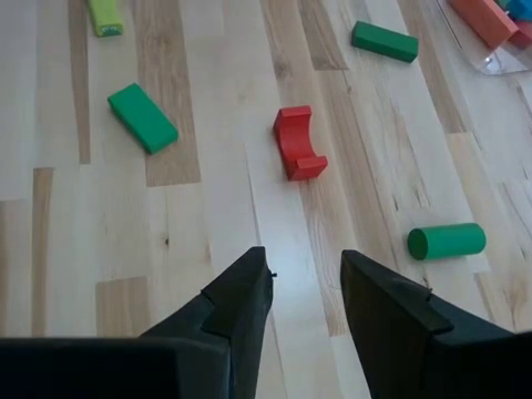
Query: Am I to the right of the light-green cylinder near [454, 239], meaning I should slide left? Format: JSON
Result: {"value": false}
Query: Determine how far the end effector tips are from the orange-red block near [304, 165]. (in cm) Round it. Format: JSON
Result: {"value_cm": 20}
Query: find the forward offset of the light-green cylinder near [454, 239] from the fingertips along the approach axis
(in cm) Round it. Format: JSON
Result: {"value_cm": 19}
